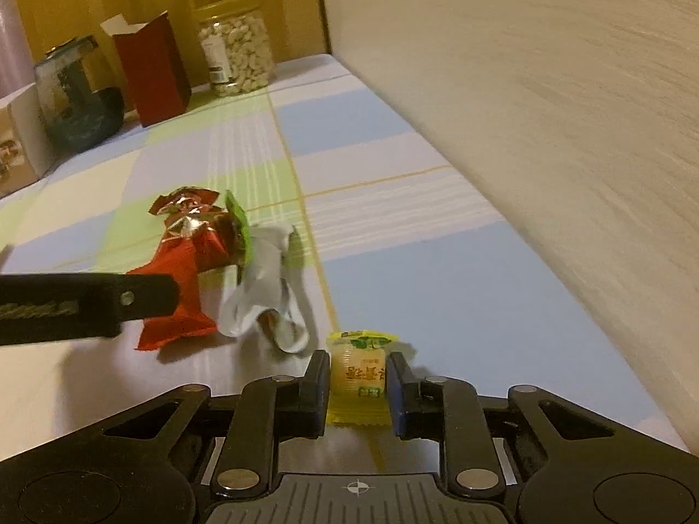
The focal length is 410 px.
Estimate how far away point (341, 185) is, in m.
0.301
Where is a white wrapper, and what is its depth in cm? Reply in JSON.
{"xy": [268, 289], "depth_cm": 19.7}
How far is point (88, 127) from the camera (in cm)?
46.6
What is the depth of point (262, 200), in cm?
30.2
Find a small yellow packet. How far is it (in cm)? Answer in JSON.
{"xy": [361, 369], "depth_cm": 13.3}
